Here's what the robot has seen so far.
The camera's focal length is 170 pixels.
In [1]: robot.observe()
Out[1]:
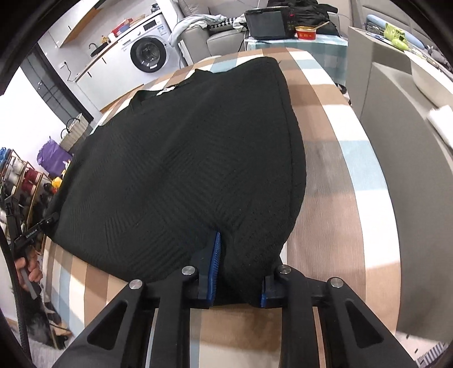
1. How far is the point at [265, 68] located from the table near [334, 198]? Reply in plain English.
I'd say 9.7 inches.
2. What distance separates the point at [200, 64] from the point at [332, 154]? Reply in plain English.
I get 20.2 inches.
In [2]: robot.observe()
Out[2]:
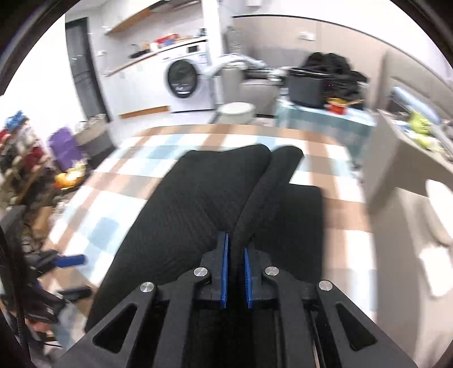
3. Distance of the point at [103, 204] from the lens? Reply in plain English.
Roughly 13.3 inches.
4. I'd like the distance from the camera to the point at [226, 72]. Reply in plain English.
Around 56.6 inches.
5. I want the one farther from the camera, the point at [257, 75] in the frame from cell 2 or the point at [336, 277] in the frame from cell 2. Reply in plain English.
The point at [257, 75] in the frame from cell 2 is the farther one.
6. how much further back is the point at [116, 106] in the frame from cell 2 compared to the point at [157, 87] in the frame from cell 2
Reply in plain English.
Just about 15.3 inches.
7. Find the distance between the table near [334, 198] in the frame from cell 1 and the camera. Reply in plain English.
Depth: 6.1 inches.
